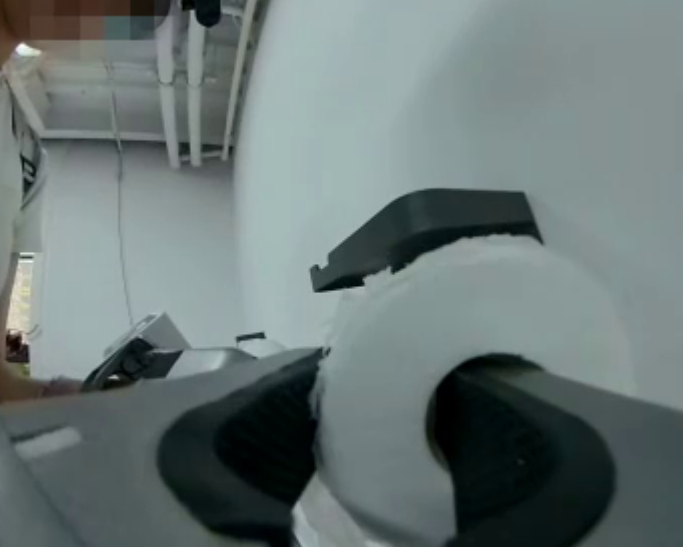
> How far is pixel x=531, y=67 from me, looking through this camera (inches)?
About 5.7 in.
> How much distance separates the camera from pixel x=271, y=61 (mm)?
About 989 mm.
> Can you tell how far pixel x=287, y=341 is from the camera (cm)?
About 86.8 cm.
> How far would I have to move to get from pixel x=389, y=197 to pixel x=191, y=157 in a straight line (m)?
About 2.620 m.
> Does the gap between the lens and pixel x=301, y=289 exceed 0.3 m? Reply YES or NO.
YES.
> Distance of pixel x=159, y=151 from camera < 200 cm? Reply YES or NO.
NO.
